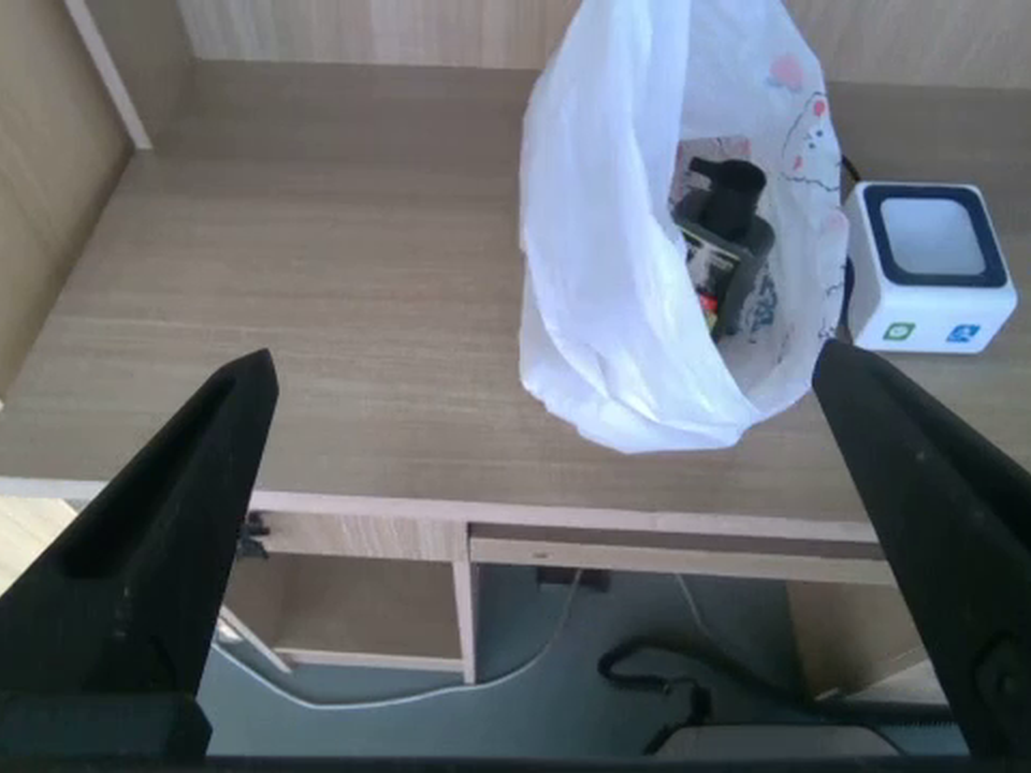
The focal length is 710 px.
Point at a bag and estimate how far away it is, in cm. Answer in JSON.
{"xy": [636, 237], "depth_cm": 35.6}
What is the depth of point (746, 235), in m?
0.42
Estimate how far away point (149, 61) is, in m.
0.59
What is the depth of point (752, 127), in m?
0.53
